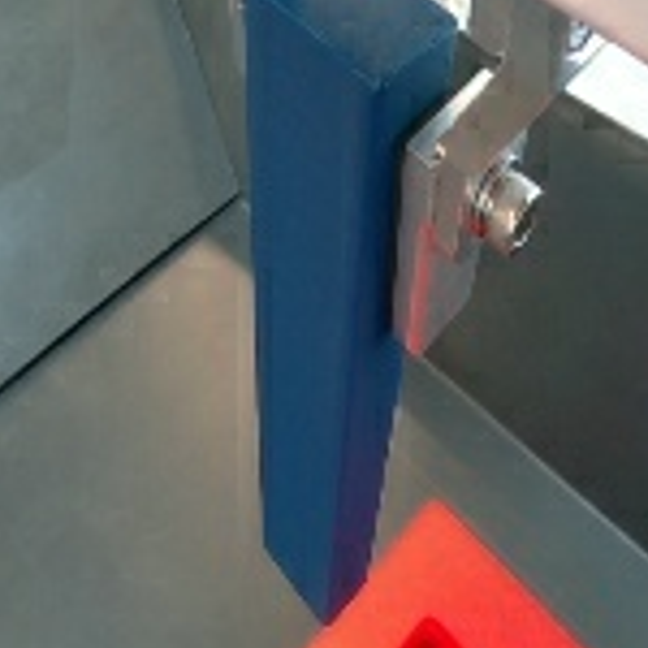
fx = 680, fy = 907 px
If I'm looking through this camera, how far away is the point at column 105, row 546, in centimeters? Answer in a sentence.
The distance between the lens and the point at column 105, row 546 is 37.6 cm.
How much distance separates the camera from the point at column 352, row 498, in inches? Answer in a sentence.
The estimated depth of the point at column 352, row 498 from the camera is 7.0 in.
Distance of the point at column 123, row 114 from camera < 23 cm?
no
